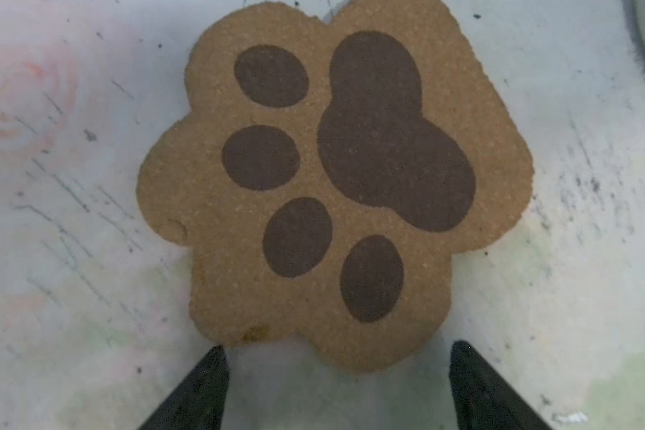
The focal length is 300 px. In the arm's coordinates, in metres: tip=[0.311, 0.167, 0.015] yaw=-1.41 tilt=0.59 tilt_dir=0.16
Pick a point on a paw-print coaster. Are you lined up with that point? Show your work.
Paw-print coaster: at (343, 164)
Where the gripper would land: (335, 355)
Offset right in the picture ≈ 0.002 m
Offset up in the picture ≈ 0.056 m
Picture right, in the arm's axes = (cos(yaw), sin(yaw)) = (cos(-1.41), sin(-1.41)) = (0.160, -0.987)
Picture up, in the arm's axes = (-sin(yaw), cos(yaw)) = (0.987, 0.160)
Move = offset right · picture right + offset up · picture up = 0.002 · (0.160, -0.987) + 0.056 · (0.987, 0.160) = (0.056, 0.007) m
New position = tip + move = (0.311, 0.167) + (0.056, 0.007) = (0.367, 0.174) m
Distance to move = √(0.056² + 0.007²) = 0.056 m
Lined up (within 0.02 m)? 0.056 ≥ 0.02, so no
